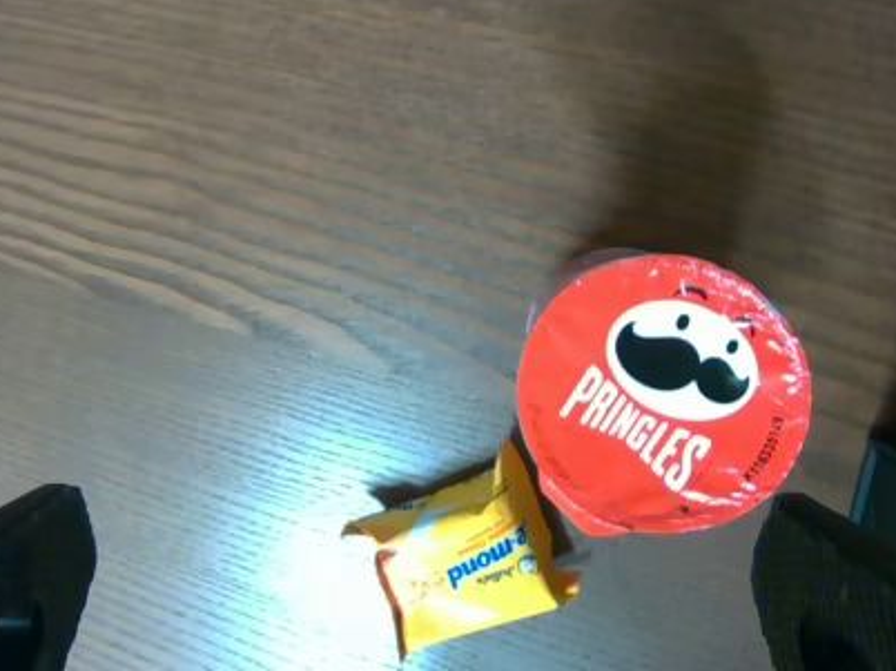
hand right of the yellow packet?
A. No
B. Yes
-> A.
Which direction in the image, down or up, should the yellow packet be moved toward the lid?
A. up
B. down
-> A.
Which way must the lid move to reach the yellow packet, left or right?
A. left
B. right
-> A.
